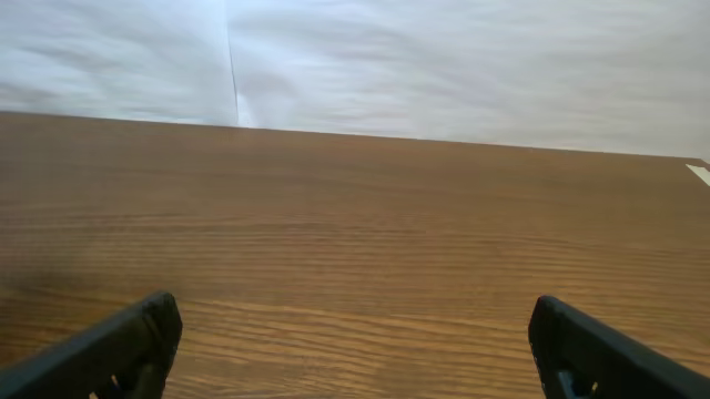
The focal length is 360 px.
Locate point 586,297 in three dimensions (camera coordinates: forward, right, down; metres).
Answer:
(0.337, 0.218, 0.088)

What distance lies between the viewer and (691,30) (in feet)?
1.67

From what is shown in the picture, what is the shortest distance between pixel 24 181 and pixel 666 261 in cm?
76.5

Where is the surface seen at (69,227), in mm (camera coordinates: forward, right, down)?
(389, -306, 26)

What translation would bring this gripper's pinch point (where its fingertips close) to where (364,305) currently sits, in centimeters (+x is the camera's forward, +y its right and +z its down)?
(22.0, 1.0, 5.9)

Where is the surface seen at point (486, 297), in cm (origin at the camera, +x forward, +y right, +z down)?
(33.3, 12.2, 8.7)

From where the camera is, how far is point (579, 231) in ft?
1.40

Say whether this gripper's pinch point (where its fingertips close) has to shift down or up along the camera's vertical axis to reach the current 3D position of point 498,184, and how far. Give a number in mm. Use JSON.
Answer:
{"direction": "up", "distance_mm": 57}

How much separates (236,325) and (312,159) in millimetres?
304

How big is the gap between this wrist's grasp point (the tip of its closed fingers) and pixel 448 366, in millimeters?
209

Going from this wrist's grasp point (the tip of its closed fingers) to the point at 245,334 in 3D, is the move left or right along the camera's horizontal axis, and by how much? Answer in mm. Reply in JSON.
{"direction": "left", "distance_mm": 86}

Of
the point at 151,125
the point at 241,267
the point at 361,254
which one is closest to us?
the point at 241,267

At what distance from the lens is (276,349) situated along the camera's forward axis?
10.96 inches

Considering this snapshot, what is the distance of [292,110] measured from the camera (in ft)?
2.01

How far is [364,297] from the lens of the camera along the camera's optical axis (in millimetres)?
327

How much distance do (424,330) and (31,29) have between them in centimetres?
73.9

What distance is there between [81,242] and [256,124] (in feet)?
1.10

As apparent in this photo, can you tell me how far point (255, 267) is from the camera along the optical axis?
352 millimetres

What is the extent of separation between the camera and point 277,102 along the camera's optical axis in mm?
608

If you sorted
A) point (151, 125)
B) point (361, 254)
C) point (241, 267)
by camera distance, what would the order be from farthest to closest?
point (151, 125) > point (361, 254) > point (241, 267)

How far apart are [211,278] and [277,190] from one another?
16.4 centimetres

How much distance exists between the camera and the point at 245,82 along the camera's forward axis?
59.4 centimetres

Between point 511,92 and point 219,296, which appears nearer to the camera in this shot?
point 219,296

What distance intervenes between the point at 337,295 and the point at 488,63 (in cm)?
43.0

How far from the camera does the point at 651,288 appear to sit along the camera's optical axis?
1.150ft

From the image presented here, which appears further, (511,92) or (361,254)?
(511,92)
